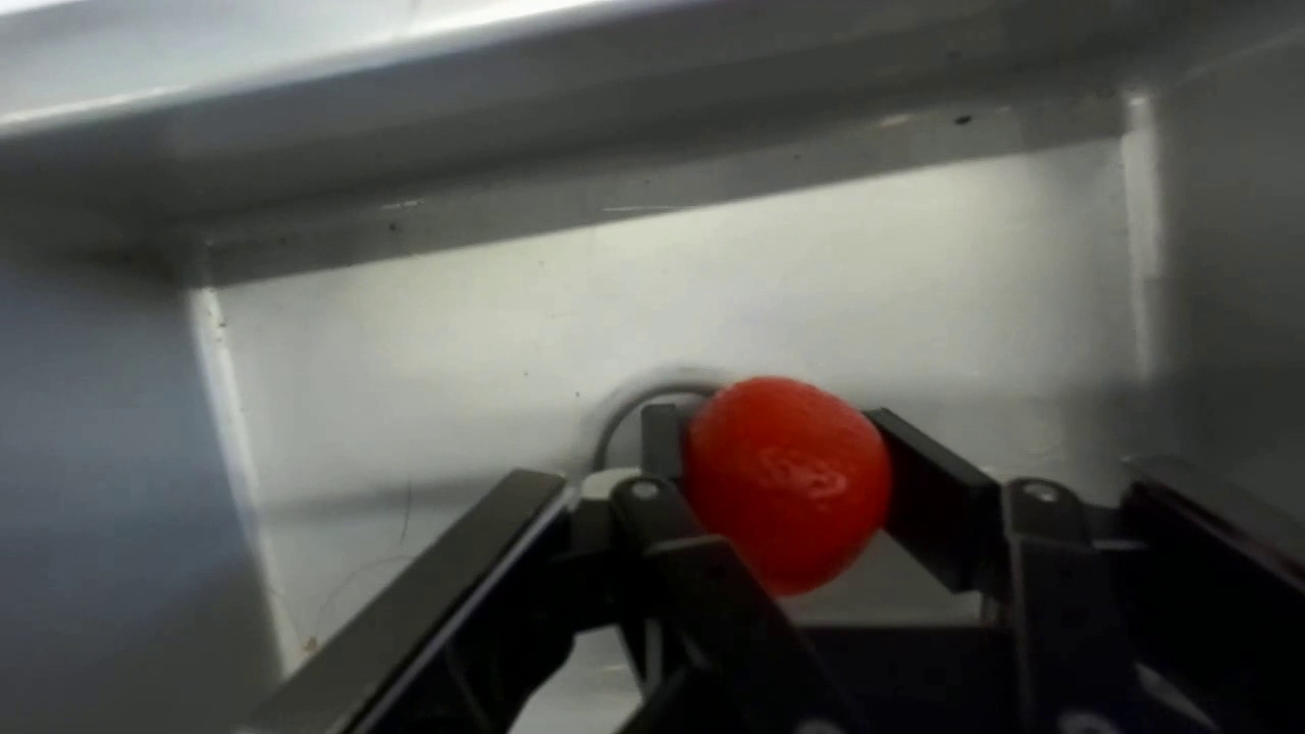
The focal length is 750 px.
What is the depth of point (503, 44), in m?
0.11
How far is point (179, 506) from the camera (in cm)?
16.3
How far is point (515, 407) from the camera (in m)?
0.17
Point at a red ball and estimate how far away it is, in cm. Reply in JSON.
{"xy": [786, 455], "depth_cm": 13.6}
